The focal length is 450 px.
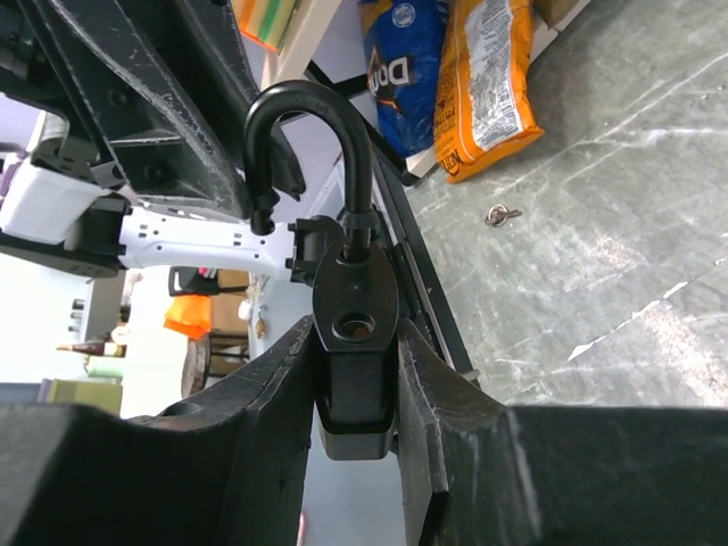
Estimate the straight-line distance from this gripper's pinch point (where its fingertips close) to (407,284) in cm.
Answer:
45.1

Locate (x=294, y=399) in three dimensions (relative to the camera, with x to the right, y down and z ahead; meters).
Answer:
(-0.017, 0.028, 0.095)

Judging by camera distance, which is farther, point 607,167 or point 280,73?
point 280,73

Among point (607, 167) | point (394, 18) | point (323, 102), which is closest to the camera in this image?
point (323, 102)

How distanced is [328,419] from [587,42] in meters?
0.447

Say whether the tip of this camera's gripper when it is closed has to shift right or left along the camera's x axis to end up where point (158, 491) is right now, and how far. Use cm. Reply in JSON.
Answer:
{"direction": "left", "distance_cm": 1.6}

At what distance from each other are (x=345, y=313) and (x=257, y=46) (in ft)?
1.690

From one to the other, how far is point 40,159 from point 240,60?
0.803ft

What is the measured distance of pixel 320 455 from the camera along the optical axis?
714mm

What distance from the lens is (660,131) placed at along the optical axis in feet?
1.156

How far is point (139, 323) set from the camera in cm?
251.6

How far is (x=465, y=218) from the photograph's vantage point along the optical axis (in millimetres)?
527

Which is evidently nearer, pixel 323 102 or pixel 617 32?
pixel 323 102

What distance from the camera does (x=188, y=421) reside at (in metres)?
0.065

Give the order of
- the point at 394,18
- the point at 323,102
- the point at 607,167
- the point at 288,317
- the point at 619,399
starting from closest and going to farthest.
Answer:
1. the point at 323,102
2. the point at 619,399
3. the point at 607,167
4. the point at 394,18
5. the point at 288,317

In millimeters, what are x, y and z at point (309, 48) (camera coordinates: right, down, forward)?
(-60, -214, 428)

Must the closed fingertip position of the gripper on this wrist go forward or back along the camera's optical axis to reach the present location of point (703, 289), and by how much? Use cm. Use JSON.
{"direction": "forward", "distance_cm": 15.9}

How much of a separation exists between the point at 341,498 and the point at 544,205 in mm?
489

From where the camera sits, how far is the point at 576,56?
0.434 m

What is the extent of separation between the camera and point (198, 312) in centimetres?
241.9

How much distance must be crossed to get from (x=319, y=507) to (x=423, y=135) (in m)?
0.570

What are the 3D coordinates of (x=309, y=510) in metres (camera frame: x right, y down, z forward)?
(-0.100, 0.384, 0.713)

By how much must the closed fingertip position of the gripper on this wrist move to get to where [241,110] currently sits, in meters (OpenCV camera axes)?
(-0.041, -0.075, 0.010)

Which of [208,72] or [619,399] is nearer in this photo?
[208,72]

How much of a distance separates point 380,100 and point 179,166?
18.97 inches

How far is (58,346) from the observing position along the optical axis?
2.372m

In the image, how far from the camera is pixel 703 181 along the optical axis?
1.052 ft
